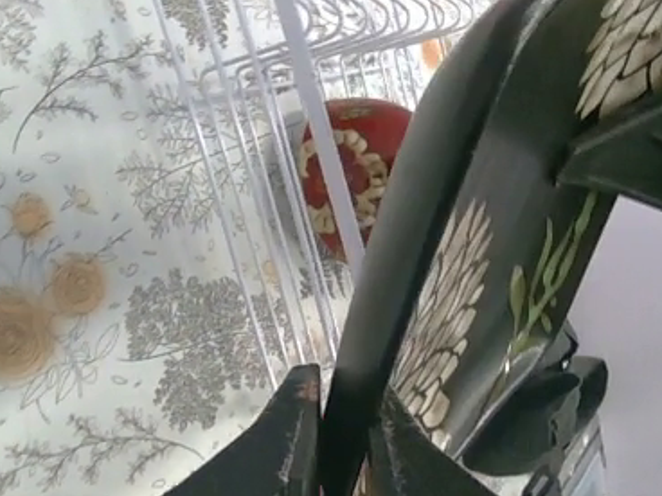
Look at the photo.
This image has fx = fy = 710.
* **greater camera distance (the spot at (310, 342), the spot at (612, 103)):** the spot at (310, 342)
* **the spot at (60, 187) depth beyond the spot at (506, 220):** 13cm
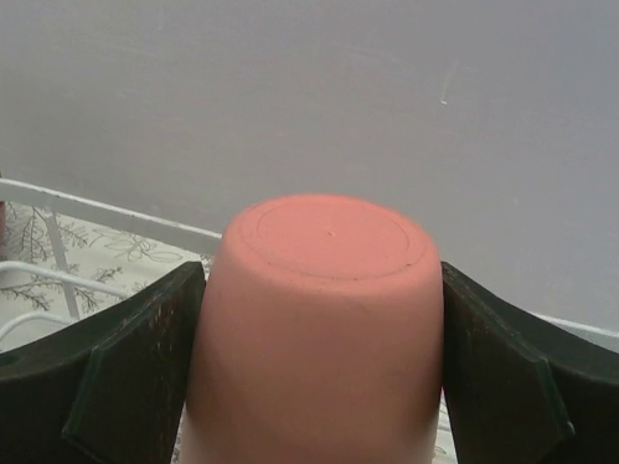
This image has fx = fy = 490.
* **greater camera distance (the spot at (449, 117), the spot at (319, 393)):** the spot at (449, 117)
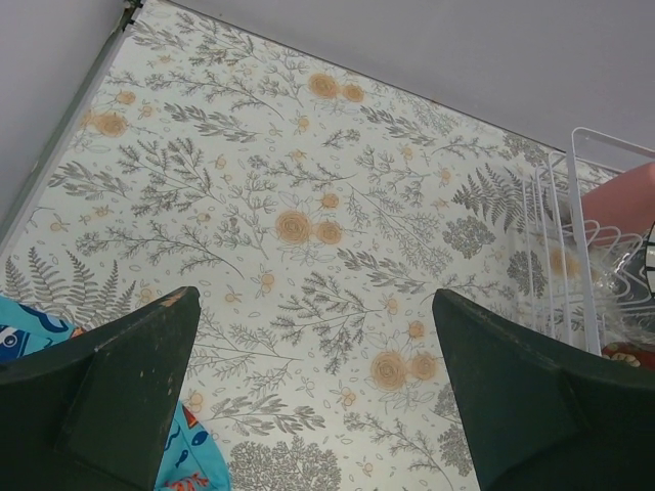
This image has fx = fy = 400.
* **greater camera distance (the spot at (58, 144), the spot at (121, 386)):** the spot at (58, 144)
